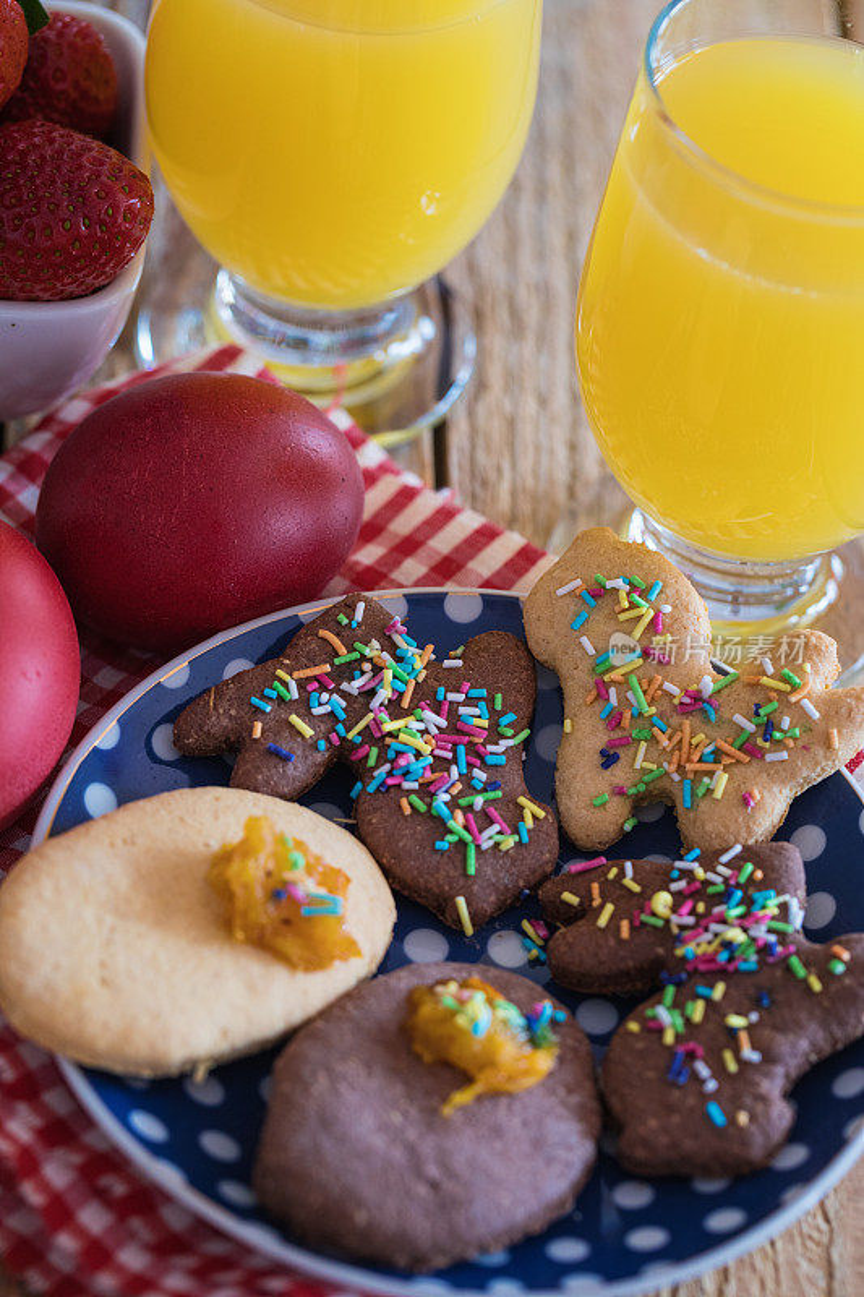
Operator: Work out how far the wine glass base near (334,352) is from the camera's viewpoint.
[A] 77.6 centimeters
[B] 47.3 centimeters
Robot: [B] 47.3 centimeters
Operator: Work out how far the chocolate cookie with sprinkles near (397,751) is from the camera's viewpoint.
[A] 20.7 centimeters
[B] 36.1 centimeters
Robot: [B] 36.1 centimeters
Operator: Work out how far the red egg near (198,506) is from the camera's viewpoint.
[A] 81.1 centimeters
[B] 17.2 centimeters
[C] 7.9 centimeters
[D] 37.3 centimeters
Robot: [D] 37.3 centimeters
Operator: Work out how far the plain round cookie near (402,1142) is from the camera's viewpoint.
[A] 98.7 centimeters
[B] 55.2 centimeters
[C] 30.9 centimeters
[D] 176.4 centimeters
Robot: [C] 30.9 centimeters
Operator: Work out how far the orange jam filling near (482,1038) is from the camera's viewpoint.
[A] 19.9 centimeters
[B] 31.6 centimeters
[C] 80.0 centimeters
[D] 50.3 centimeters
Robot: [B] 31.6 centimeters
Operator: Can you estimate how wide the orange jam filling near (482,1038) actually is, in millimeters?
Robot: 23 millimeters
